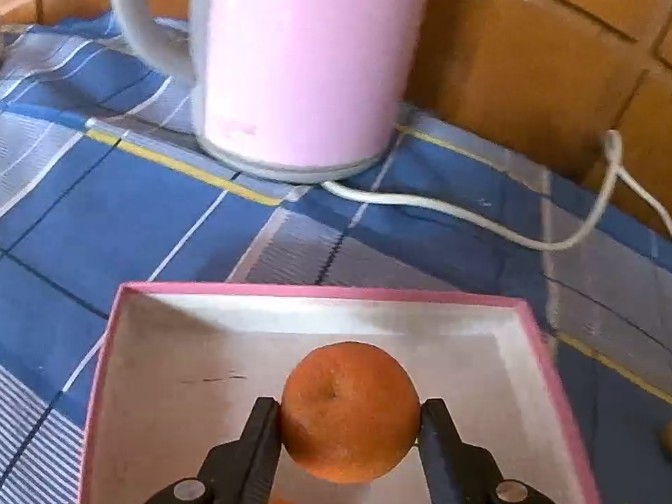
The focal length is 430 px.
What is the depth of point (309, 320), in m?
0.188
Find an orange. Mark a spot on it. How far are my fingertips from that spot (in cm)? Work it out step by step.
Where the fingertips would meet: at (346, 407), depth ≈ 13.1 cm
Orange: at (349, 400), depth ≈ 10.4 cm
Ahead = object depth - fingertip depth = 10.4 - 13.1 = -2.7 cm
Right of the fingertips ≈ 0.1 cm
Down from the fingertips ≈ -0.9 cm
Distance = √(ahead² + right² + down²) = √((-2.7)² + 0.1² + (-0.9)²) = 2.8 cm
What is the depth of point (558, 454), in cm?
16.3
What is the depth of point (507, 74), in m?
0.343
